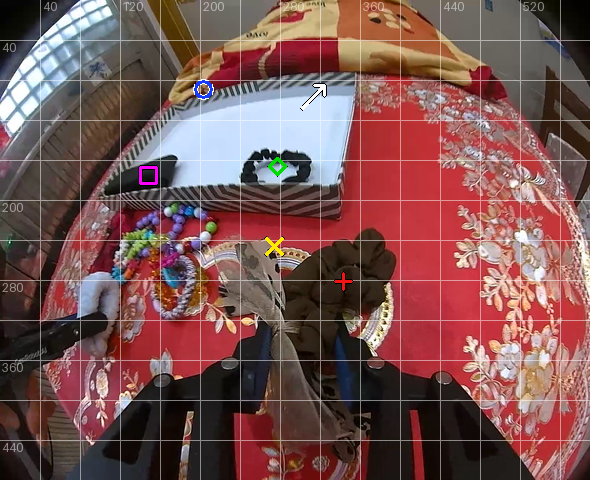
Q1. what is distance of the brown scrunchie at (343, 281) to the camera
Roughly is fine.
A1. 12 centimeters

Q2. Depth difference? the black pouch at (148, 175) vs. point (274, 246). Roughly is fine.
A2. 5 centimeters

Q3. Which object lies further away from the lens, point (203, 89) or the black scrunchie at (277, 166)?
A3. point (203, 89)

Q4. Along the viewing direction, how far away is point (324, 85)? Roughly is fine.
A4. 24 centimeters

